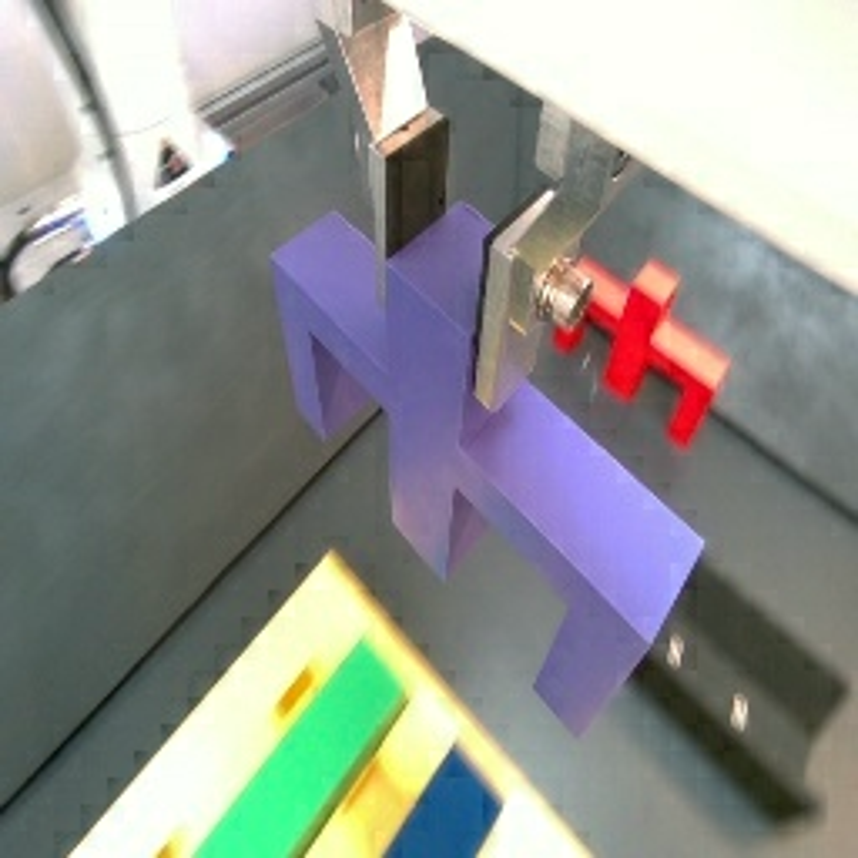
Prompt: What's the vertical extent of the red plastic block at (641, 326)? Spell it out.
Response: one hundred two millimetres

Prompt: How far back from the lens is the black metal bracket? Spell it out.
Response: three hundred ninety-three millimetres

